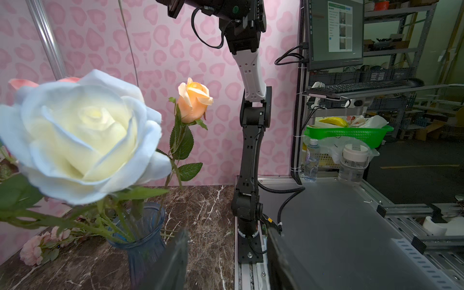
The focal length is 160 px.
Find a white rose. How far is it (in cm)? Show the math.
Location: (81, 133)
Endpoints: (70, 82), (97, 200)
Size in the image = √((97 - 70)² + (200 - 82)²) = 121 px
Physical size ≈ 6.8 cm
Distance from the camera = focal length × physical size / size in the image = 160 × 6.8 / 121 = 9.0 cm
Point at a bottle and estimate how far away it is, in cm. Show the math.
Location: (311, 162)
Endpoints: (309, 180), (314, 139)
Size in the image = √((314 - 309)² + (180 - 139)²) = 41 px
Physical size ≈ 18.8 cm
Distance from the camera = focal length × physical size / size in the image = 160 × 18.8 / 41 = 73.4 cm
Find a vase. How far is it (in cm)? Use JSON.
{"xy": [145, 250], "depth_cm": 30.4}
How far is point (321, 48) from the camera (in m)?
0.493
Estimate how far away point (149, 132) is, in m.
0.105
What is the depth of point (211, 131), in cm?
77.3
